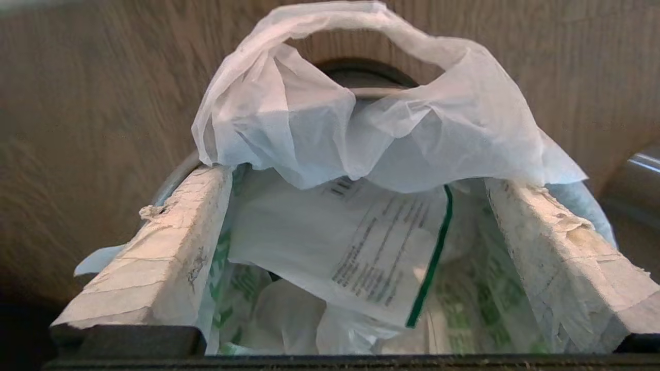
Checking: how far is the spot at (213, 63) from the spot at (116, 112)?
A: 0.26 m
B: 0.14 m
B
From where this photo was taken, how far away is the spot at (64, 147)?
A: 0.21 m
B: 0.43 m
B
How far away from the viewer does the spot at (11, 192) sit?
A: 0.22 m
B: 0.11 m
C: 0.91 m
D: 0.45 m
D
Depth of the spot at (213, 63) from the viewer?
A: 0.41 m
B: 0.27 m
A
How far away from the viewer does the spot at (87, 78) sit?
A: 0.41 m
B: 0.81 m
A
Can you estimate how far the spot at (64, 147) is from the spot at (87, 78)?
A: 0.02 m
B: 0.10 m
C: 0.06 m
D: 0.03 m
B
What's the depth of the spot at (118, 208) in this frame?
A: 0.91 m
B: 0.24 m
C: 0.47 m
C
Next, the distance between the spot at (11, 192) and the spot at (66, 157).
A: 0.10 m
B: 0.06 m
A
